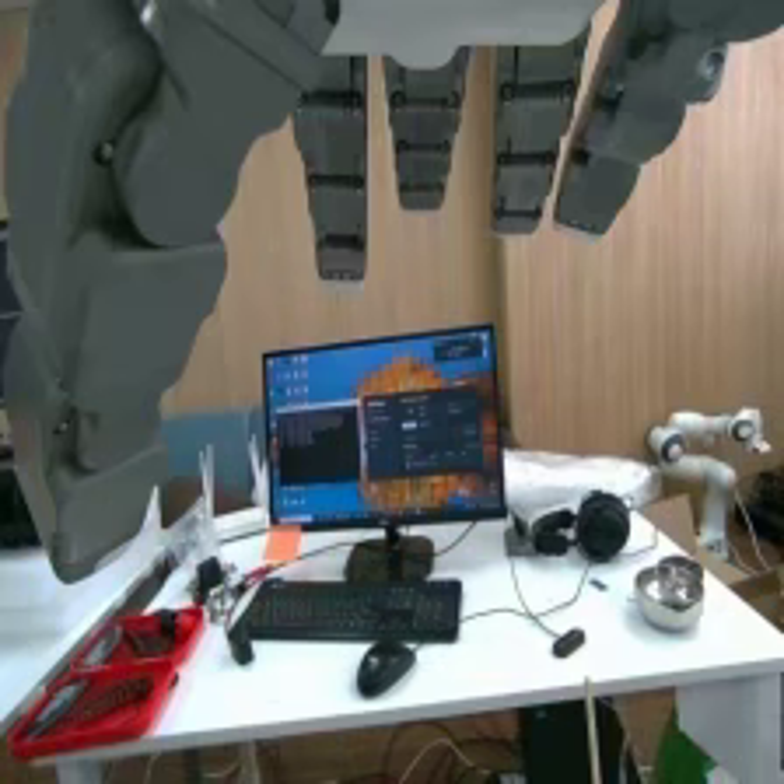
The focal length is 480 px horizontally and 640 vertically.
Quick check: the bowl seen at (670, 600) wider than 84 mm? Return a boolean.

True

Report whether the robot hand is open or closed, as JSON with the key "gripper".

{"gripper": "open"}

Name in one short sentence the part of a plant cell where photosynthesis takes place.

Photosynthesis takes place in the chloroplasts.

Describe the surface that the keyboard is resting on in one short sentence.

The keyboard is resting on a white table.

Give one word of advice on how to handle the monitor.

Carefully

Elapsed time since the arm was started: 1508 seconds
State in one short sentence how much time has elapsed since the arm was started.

1508 seconds have elapsed since the arm was started.

